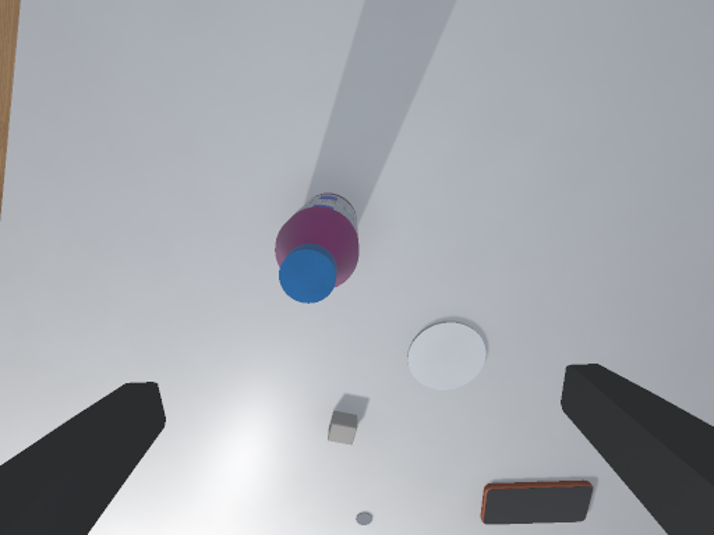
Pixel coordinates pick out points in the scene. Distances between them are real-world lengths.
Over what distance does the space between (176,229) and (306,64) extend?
0.20 m

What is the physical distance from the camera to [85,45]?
0.28 m

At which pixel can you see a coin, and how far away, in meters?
[364,518], 0.455 meters

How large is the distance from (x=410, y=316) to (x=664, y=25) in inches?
13.32

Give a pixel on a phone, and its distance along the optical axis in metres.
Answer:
(536, 502), 0.440 metres

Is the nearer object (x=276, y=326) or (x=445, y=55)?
(x=445, y=55)

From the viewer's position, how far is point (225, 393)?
39.2 cm

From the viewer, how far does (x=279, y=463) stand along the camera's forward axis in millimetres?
425

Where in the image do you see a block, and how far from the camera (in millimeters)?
(342, 428), 382 millimeters

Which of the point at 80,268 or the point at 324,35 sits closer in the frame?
the point at 324,35

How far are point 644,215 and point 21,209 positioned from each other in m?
0.61

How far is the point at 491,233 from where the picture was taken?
0.34 m

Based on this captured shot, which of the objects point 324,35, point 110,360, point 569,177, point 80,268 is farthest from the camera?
point 110,360

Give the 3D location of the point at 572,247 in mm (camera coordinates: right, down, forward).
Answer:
(221, -21, 341)

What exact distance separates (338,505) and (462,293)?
1.105 ft

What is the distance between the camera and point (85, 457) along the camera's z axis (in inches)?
2.43

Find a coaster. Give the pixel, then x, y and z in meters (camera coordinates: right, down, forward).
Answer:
[446, 355], at (0.101, 0.100, 0.375)

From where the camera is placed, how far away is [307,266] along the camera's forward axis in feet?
0.57

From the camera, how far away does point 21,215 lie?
1.066ft

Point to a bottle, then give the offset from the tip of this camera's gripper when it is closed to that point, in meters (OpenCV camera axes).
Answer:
[313,261], offset (-0.024, -0.036, 0.086)

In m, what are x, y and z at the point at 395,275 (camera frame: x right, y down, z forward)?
(0.040, 0.008, 0.349)

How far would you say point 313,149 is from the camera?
30.9 cm
